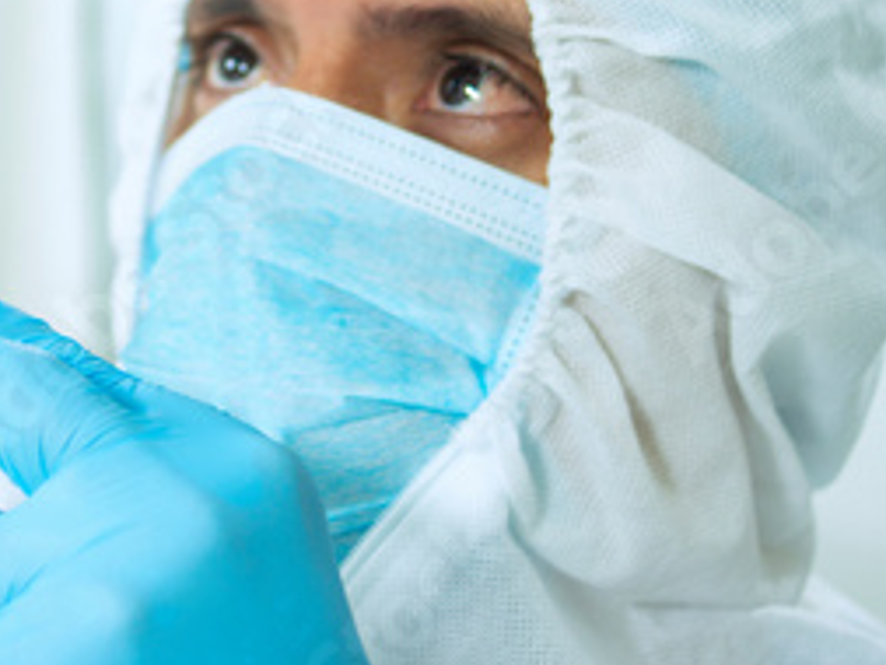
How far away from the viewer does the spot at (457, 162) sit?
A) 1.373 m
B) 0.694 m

B) 0.694 m

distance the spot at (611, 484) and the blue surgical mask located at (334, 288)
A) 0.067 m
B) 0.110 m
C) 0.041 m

B) 0.110 m

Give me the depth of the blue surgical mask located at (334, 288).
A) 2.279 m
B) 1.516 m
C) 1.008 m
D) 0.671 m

D) 0.671 m

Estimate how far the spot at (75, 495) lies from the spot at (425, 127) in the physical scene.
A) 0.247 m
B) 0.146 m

A) 0.247 m

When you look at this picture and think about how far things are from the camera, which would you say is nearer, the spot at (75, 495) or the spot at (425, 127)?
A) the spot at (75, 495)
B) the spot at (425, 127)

A) the spot at (75, 495)

